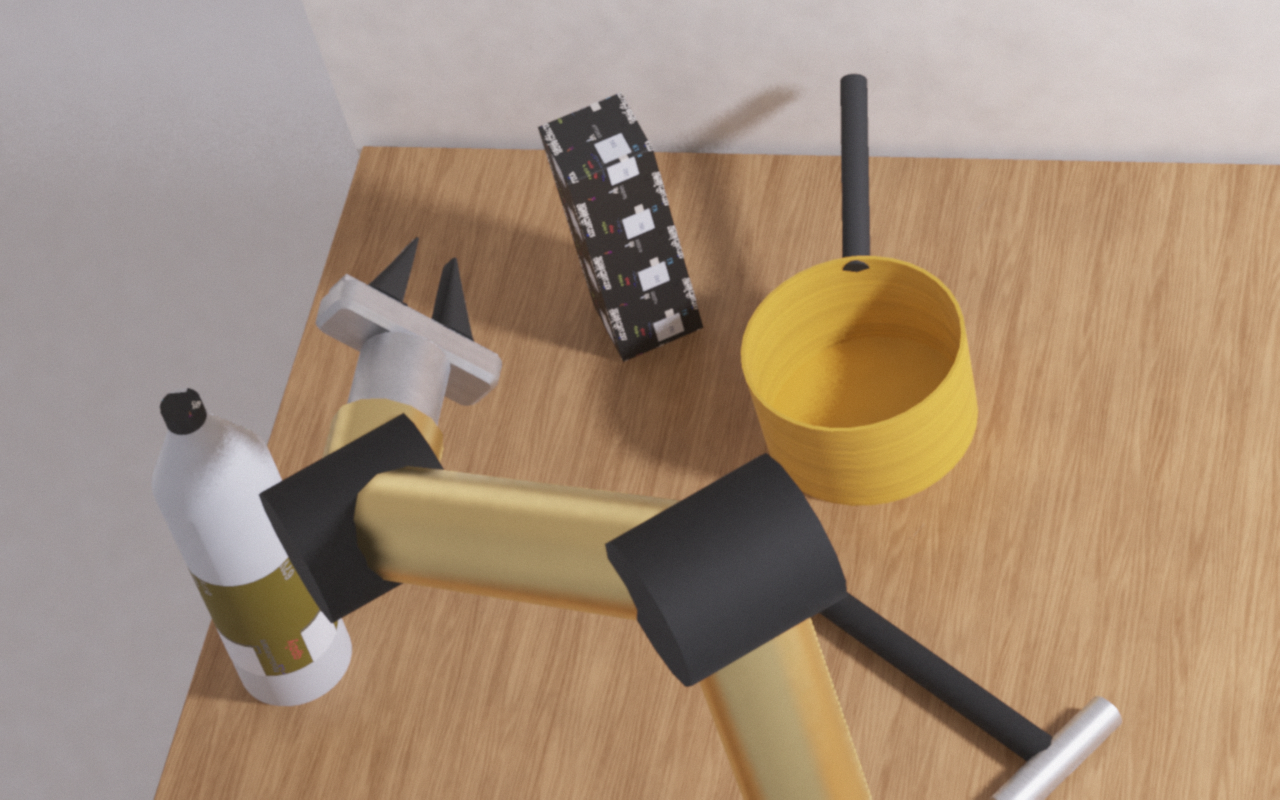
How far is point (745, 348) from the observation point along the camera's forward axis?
9.652 feet

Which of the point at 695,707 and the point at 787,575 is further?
the point at 695,707

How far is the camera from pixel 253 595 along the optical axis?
2.826 meters

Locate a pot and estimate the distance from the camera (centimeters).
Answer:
(861, 358), 303.2 centimeters

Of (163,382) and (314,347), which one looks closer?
(314,347)

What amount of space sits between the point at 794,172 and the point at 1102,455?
1.308 feet

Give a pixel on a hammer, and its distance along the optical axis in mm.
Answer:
(983,705), 2782 mm

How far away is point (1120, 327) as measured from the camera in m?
3.007

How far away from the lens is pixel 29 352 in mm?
4419

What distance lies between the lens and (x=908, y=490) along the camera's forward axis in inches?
115.68

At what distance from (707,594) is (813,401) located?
2.585 feet

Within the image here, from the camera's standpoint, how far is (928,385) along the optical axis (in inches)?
118.20

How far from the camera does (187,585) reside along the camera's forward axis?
163.83 inches

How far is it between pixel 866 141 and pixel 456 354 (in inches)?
21.14

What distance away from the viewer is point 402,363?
101.59 inches

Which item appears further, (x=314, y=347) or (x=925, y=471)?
(x=314, y=347)

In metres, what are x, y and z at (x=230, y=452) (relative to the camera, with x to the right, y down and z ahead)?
(-0.289, 0.037, 2.749)

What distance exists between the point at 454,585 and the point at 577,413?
2.056 ft

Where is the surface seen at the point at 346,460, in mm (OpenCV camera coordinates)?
(-189, 39, 2510)
